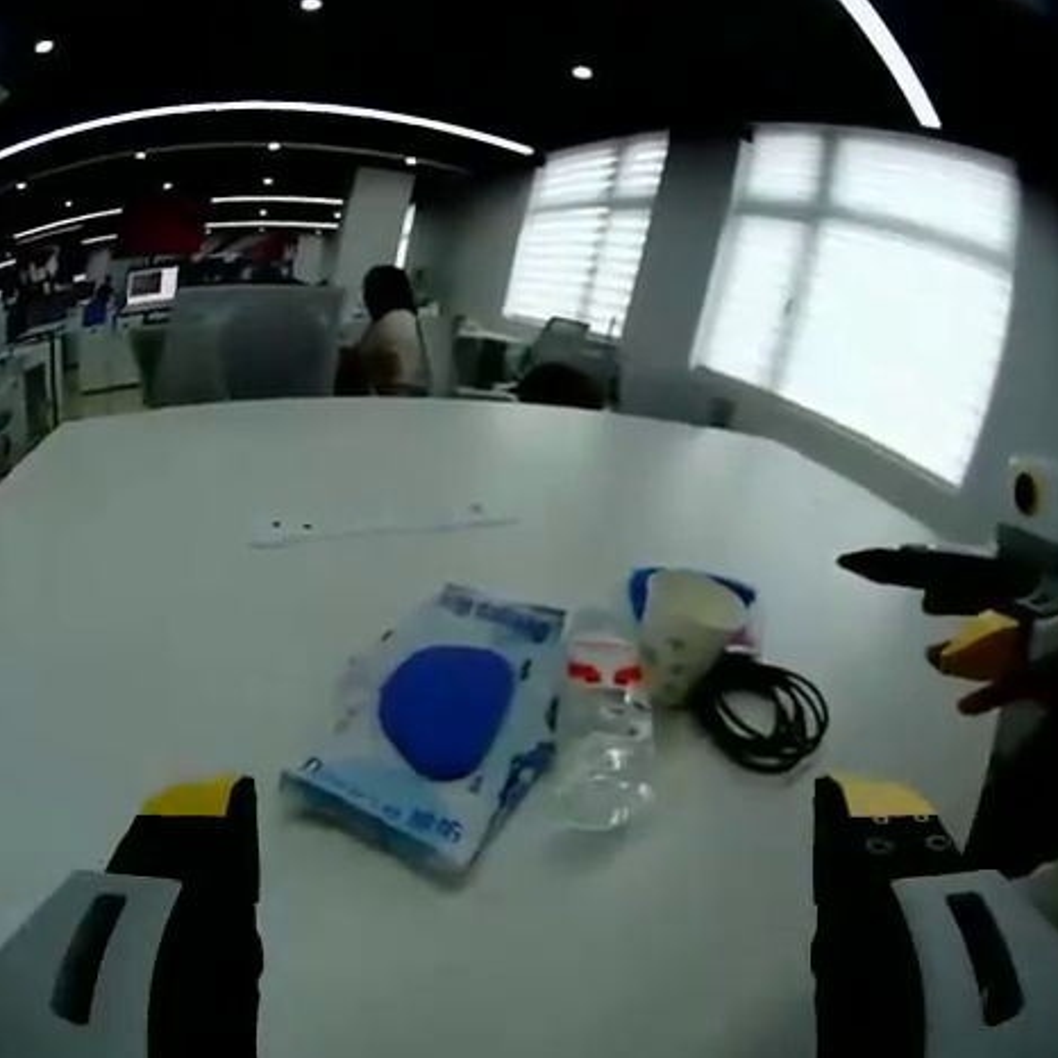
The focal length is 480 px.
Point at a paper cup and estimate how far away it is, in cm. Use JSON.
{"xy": [693, 620], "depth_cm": 31.0}
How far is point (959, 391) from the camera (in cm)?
147.1
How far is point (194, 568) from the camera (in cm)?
34.2
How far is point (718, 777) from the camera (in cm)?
28.1
